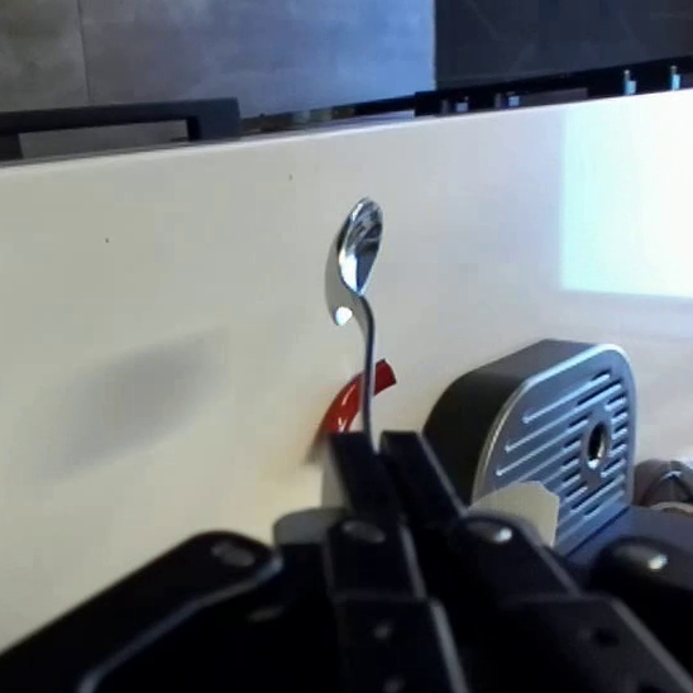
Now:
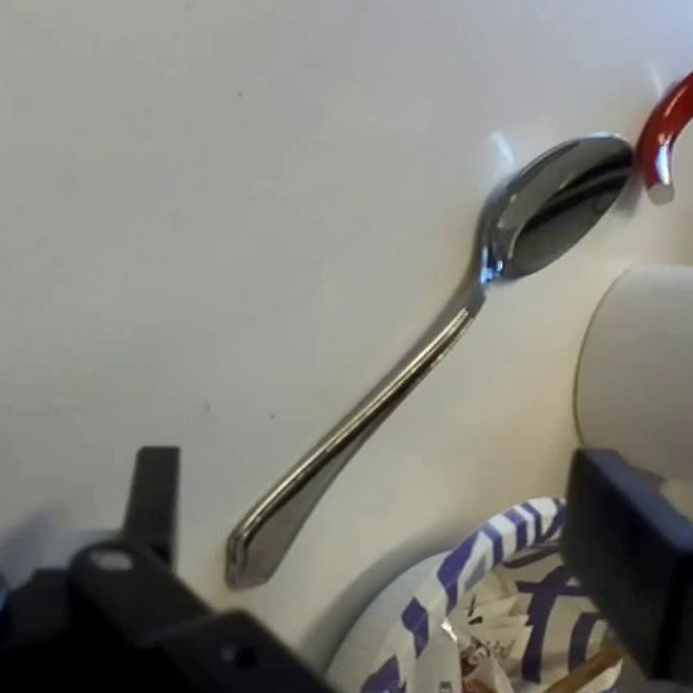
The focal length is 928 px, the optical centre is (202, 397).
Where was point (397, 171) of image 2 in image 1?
[110, 441]
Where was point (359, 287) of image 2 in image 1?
[78, 520]
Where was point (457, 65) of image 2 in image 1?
[160, 371]
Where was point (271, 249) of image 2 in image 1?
[4, 494]
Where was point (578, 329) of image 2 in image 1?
hidden
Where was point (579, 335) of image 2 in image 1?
hidden
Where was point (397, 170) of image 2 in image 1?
[110, 440]
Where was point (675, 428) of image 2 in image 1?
hidden
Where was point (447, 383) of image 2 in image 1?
hidden
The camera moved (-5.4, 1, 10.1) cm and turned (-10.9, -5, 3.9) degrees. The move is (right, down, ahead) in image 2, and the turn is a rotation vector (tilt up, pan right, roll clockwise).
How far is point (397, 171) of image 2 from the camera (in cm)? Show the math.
In image 1: (110, 441)
Lens distortion: small
With the camera's turn undone = (110, 441) rotated by (10.9, 5, -3.9) degrees = (188, 267)
Shift in x = 188 - 397 = -209 px
Pixels from centre = 188 - 202 = -14 px
Depth = (focal length * move right - pixels from centre * move ahead) / shift = (928 * (-5.4) - (-14) * 10.1) / (-209) = (-5011.2 - (-141.4)) / (-209) = -4869.8 / (-209) = 23.3 cm
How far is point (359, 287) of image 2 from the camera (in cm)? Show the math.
In image 1: (78, 520)
Lens distortion: small
With the camera's turn undone = (78, 520) rotated by (10.9, 5, -3.9) degrees = (163, 348)
Shift in x = 163 - 359 = -196 px
Pixels from centre = 163 - 202 = -39 px
Depth = (focal length * move right - pixels from centre * move ahead) / shift = (928 * (-5.4) - (-39) * 10.1) / (-196) = (-5011.2 - (-393.9)) / (-196) = -4617.3 / (-196) = 23.6 cm
